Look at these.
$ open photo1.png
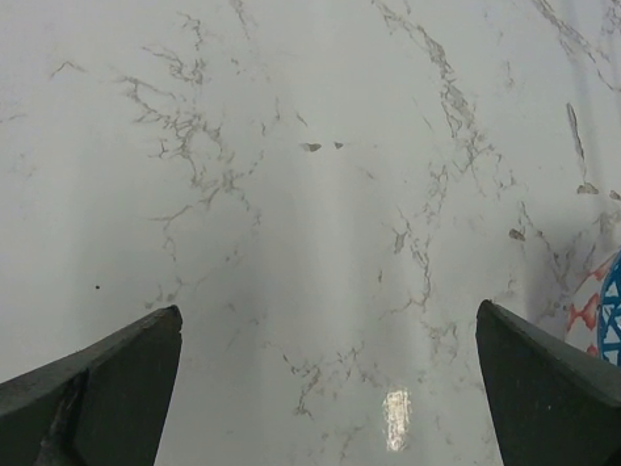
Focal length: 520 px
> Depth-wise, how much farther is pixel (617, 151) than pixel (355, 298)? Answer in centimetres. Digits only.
6.2
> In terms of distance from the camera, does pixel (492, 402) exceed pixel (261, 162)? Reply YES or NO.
NO
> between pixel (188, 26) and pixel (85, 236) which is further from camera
pixel (188, 26)
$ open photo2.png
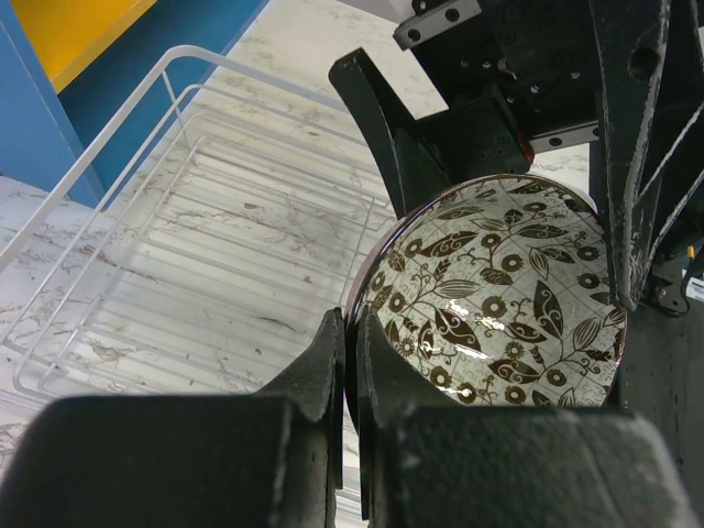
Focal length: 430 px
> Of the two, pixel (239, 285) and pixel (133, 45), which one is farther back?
pixel (133, 45)
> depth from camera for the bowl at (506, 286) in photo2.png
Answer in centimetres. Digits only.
18.3
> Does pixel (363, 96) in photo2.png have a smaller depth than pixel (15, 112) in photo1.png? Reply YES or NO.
YES
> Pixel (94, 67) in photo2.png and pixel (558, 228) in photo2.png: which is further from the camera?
pixel (94, 67) in photo2.png
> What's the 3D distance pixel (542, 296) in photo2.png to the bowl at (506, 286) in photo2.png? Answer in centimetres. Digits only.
1.5
